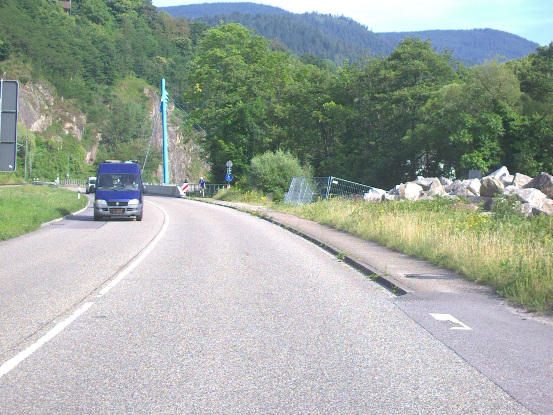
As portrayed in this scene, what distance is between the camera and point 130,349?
11.3m

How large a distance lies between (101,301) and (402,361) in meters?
6.35

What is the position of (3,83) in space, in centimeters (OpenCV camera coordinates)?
(-912, -413, 3960)

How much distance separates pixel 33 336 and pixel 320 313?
12.4 ft

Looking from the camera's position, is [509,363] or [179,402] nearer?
[179,402]

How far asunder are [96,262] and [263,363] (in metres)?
13.8

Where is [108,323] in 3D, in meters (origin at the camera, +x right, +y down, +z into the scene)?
(-1.89, 1.29, 13.33)

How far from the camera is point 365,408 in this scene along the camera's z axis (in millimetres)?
8309

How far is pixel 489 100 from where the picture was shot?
79.2m

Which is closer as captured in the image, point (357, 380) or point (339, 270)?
point (357, 380)

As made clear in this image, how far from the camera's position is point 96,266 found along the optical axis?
888 inches

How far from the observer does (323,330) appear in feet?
41.9

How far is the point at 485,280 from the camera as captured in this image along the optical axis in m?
17.9

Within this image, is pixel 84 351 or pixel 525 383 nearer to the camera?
pixel 525 383

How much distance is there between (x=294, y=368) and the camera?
1003 centimetres

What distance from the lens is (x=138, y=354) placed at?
35.8ft

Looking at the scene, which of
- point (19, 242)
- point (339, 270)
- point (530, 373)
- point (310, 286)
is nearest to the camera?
point (530, 373)

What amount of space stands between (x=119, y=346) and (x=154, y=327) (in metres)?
1.50

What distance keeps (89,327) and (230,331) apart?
1570mm

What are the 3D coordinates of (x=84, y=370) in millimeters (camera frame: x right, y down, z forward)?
(-1618, 1364, 9986)

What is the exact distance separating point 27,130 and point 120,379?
31.0 metres

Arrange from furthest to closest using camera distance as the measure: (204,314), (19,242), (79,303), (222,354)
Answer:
(19,242) > (79,303) > (204,314) > (222,354)

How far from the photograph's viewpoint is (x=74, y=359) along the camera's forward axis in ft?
35.0
